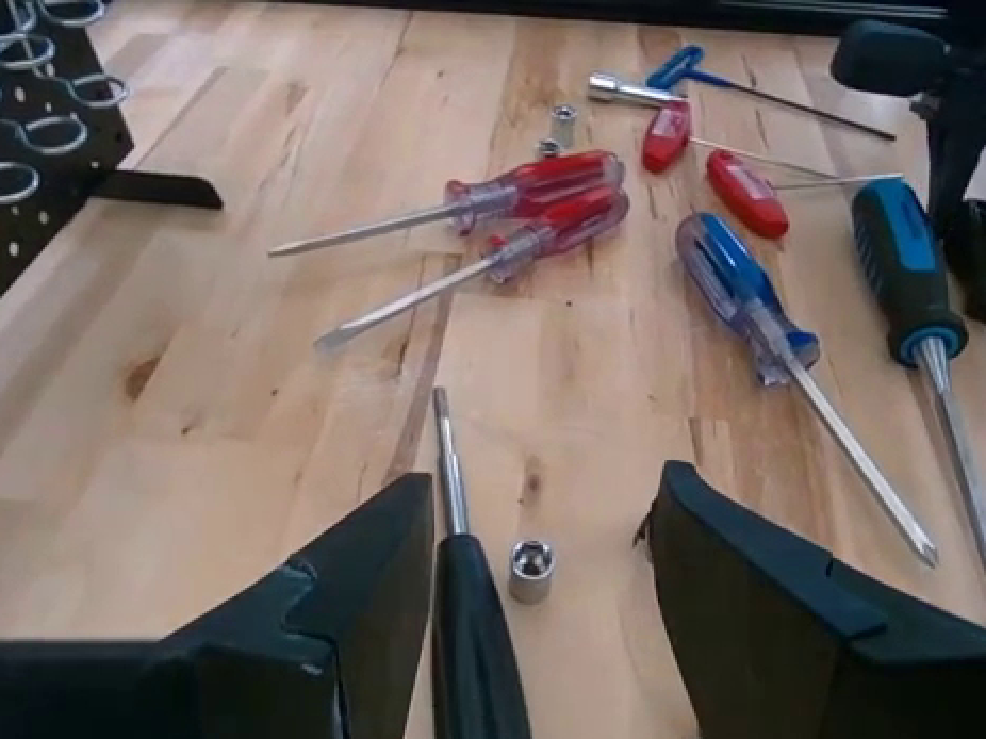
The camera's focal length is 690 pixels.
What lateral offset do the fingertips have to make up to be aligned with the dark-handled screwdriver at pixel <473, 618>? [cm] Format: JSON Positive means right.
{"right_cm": -1.3}
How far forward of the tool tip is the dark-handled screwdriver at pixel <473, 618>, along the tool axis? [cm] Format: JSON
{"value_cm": 9.2}
